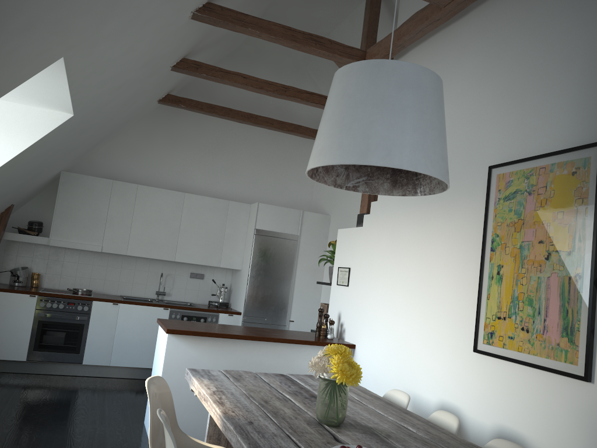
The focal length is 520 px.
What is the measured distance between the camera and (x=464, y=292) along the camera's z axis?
134 inches

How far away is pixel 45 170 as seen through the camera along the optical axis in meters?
5.60

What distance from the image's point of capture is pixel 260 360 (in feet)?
14.4

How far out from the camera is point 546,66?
305 centimetres

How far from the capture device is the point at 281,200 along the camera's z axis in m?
7.75

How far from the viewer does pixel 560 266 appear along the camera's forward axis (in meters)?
2.70

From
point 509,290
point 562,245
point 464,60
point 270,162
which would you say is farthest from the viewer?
point 270,162

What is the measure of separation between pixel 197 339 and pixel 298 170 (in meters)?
4.16

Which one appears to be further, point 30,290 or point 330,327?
point 30,290

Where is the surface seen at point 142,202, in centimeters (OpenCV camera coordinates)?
(-198, -27, 658)

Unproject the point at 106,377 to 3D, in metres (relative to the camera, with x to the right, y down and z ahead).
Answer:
(-2.27, 1.81, 6.10)

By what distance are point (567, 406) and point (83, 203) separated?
5.58 m

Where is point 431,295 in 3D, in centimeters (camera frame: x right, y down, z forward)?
(96, 52, 374)

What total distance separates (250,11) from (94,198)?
2.93m

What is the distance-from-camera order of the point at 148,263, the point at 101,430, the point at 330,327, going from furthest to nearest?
1. the point at 148,263
2. the point at 330,327
3. the point at 101,430

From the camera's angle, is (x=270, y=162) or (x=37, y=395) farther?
(x=270, y=162)

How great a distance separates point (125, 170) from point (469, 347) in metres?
5.25

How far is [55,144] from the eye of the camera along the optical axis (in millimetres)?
4913

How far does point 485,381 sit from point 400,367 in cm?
92

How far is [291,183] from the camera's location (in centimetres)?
782

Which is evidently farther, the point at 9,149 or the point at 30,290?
the point at 30,290

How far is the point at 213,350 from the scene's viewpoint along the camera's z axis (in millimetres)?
4245

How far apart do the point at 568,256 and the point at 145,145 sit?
18.9ft
